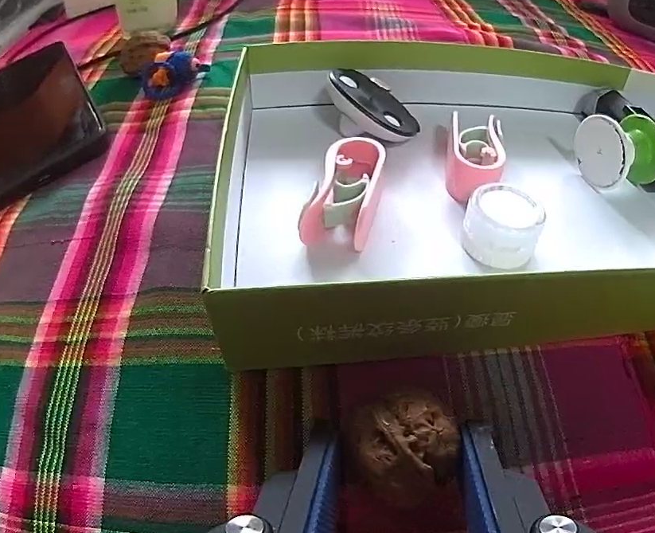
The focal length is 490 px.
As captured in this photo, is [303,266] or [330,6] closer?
[303,266]

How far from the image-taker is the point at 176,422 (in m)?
0.130

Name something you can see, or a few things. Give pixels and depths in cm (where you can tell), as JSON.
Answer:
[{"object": "green box", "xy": [479, 319], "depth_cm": 12.7}, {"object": "phone", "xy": [33, 127], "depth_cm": 22.2}, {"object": "brown walnut", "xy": [403, 454], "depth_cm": 10.1}, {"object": "clear jar", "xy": [503, 227]}]

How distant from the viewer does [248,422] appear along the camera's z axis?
130 millimetres

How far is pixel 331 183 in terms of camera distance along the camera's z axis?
0.166 meters

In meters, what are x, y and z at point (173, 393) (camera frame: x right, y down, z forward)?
(-0.046, 0.036, 0.136)

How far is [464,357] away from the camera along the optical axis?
0.466ft

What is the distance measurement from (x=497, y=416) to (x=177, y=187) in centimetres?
15.1

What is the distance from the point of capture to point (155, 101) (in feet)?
0.810

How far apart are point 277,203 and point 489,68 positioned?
127mm

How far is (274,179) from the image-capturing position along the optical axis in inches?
7.67

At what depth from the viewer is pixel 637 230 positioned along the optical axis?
0.179 meters

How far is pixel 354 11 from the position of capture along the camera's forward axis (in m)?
0.335

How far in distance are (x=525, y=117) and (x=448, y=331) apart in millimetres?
155

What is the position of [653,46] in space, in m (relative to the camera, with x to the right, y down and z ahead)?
(0.298, -0.220, 0.358)

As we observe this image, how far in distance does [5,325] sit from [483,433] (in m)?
0.164

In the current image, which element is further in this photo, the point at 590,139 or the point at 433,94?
the point at 433,94

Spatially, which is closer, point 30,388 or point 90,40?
point 30,388
